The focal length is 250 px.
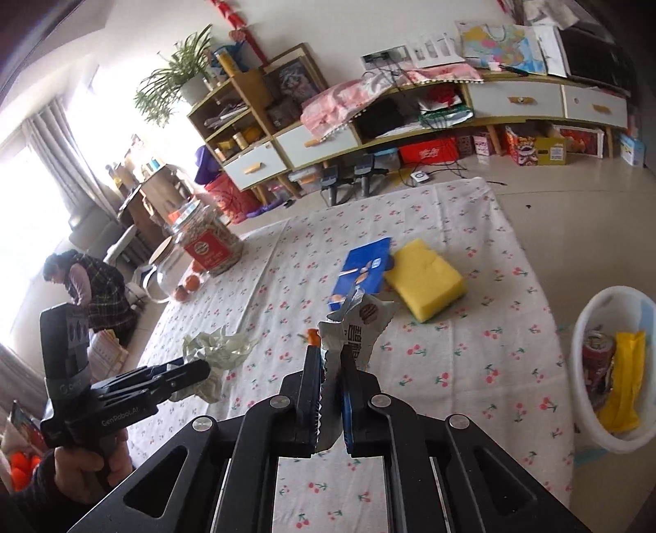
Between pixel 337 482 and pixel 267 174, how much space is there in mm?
1373

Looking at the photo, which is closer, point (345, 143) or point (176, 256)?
point (176, 256)

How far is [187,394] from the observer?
182mm

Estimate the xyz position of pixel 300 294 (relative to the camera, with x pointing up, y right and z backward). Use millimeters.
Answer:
(-9, -41, -360)

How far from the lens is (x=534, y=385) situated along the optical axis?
0.155 metres

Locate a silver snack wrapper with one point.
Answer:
(356, 327)

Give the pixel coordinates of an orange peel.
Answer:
[313, 335]

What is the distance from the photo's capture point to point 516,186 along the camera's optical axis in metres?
0.709

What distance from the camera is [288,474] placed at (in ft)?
0.653

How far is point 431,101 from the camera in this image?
2.696 feet

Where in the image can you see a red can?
[598, 352]

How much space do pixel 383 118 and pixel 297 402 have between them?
1215mm

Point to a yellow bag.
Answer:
(623,389)

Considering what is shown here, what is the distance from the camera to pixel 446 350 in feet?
0.709

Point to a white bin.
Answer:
(590, 433)

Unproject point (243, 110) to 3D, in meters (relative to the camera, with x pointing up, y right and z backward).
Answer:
(0.868, -0.419, -0.950)

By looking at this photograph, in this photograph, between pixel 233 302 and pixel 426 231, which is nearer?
pixel 426 231

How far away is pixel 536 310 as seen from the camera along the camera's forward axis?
193mm

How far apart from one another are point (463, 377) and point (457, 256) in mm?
148

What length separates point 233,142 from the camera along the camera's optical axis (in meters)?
1.163

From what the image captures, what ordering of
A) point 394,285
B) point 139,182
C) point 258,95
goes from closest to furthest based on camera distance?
point 394,285 → point 258,95 → point 139,182

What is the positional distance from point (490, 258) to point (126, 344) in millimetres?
2033
